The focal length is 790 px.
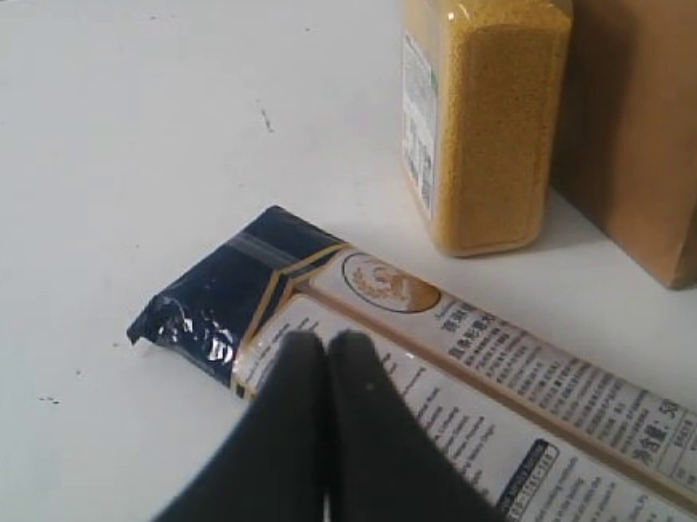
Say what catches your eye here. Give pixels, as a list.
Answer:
- long clear-and-navy noodle packet (511, 393)

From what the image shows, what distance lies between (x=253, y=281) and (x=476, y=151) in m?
0.11

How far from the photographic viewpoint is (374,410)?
9.4 centimetres

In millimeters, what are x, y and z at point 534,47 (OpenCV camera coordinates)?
(72, -83, 303)

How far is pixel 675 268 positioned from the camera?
34.9cm

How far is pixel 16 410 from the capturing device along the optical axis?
0.33 metres

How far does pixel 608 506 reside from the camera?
0.25 m

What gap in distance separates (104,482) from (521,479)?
0.15m

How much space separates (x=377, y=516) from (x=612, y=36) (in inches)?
11.86

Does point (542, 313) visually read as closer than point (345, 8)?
Yes

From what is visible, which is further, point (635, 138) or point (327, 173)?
point (327, 173)

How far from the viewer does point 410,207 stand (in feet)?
1.35

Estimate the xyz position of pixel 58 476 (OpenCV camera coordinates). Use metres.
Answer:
(-0.109, 0.080, 0.303)

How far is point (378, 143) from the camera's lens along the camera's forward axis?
1.503ft

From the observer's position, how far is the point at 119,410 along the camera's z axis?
0.32 meters

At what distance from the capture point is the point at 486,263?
1.241 ft

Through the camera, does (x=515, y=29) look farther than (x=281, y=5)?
No

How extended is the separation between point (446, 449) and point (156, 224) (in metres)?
0.21
